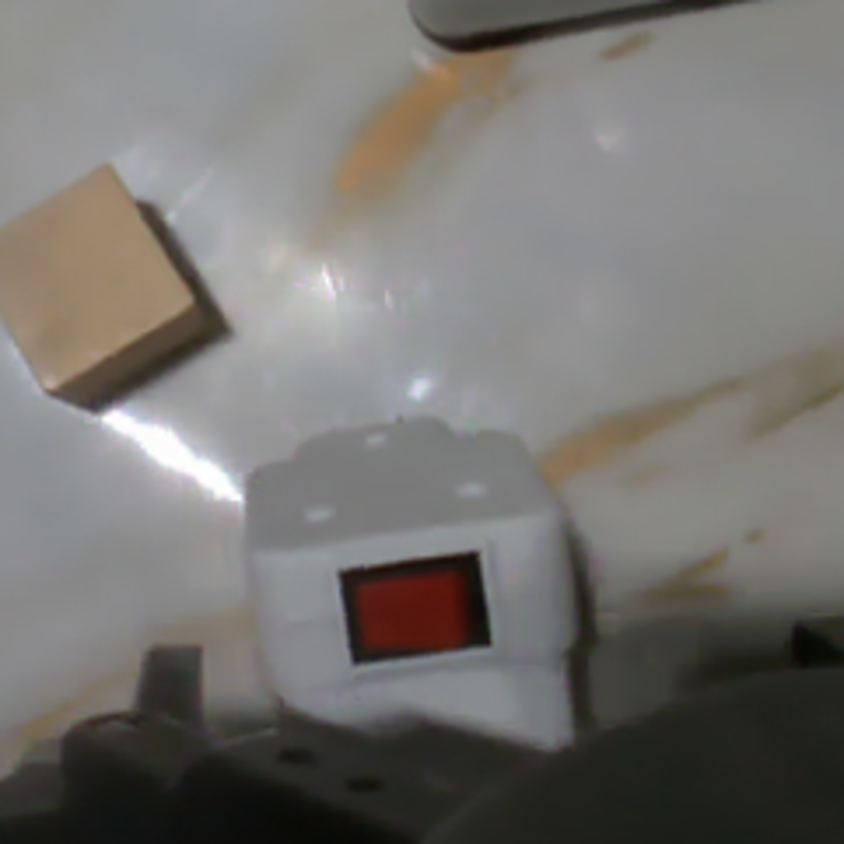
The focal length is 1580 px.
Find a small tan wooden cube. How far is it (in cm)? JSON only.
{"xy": [92, 292], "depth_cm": 26.5}
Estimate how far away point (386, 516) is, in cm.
21.7
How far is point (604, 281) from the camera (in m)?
0.285
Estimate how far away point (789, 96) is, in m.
0.285
